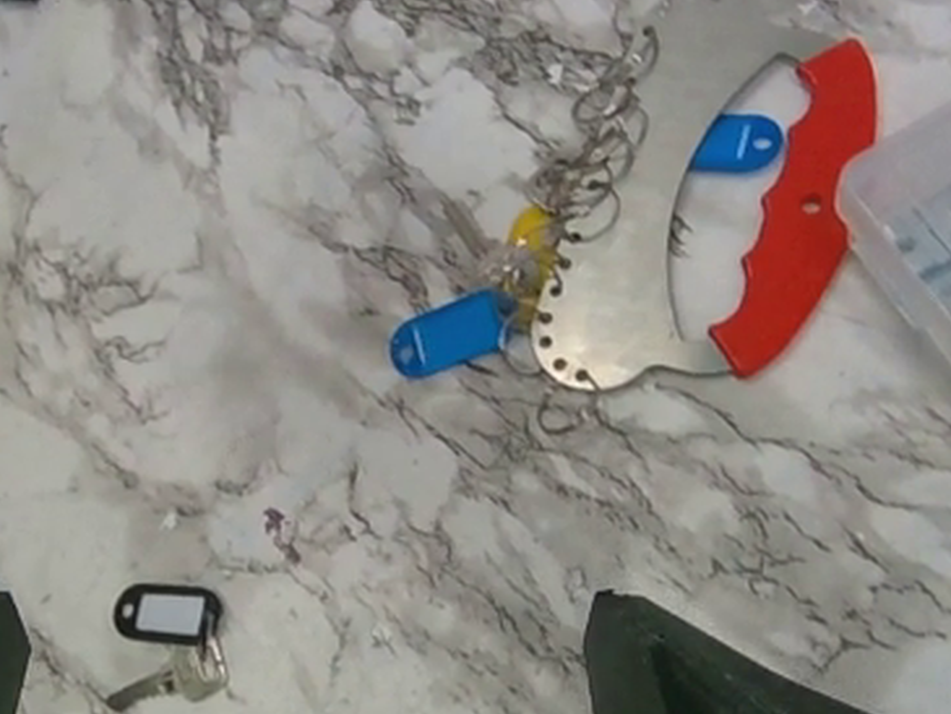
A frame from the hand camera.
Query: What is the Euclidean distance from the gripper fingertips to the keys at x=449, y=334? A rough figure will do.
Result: roughly 23 cm
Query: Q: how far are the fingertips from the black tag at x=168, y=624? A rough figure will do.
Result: roughly 25 cm
